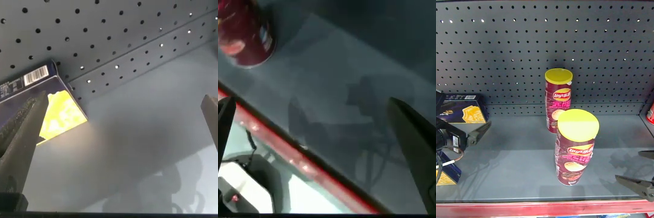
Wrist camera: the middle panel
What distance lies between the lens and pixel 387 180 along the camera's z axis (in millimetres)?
228

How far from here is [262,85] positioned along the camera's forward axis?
24.5cm

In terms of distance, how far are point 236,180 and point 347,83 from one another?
1.036 m

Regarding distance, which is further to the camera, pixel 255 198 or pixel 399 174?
pixel 255 198

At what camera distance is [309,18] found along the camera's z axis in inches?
10.34

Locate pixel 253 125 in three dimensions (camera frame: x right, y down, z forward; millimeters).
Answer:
(-91, 21, 236)

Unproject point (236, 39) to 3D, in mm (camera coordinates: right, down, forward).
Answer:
(-91, -71, 187)

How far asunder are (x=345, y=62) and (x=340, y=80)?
25 mm

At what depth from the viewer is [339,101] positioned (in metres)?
0.242

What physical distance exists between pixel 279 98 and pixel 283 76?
30 mm

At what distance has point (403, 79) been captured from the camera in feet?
0.828

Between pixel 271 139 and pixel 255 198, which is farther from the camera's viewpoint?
pixel 255 198

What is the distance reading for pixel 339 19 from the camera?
26.4 centimetres

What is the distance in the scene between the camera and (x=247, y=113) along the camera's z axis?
236mm

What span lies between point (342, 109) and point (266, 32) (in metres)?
0.126

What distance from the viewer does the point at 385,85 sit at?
24.9 centimetres

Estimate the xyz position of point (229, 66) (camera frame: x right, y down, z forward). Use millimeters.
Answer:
(-132, -58, 253)

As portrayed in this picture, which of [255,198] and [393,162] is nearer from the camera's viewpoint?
[393,162]

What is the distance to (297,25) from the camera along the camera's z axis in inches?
10.25

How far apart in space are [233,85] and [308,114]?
0.109 m

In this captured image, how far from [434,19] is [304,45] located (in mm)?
169
